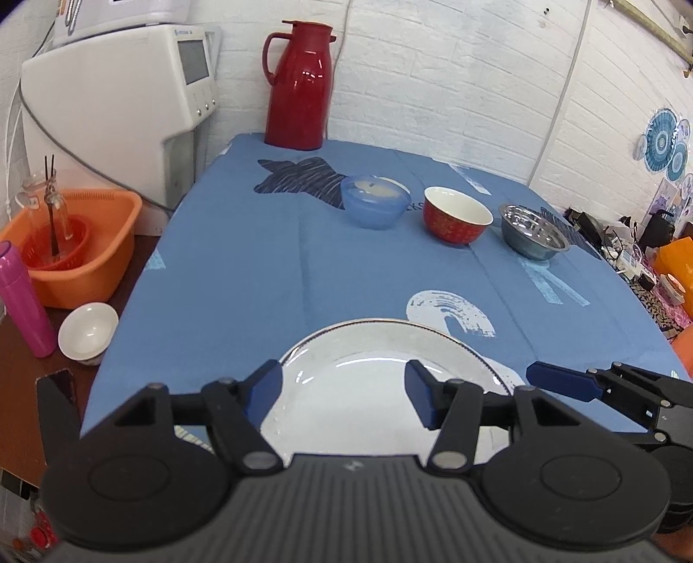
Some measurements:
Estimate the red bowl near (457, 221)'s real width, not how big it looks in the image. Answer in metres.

0.093 metres.

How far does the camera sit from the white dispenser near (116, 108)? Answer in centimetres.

40.9 centimetres.

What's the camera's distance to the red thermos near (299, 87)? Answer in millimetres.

581 millimetres.

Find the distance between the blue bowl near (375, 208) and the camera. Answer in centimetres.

41.2 centimetres.

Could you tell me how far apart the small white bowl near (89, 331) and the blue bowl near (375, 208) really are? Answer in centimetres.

47.9 centimetres.

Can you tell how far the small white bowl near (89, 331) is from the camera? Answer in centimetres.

37.6 centimetres.

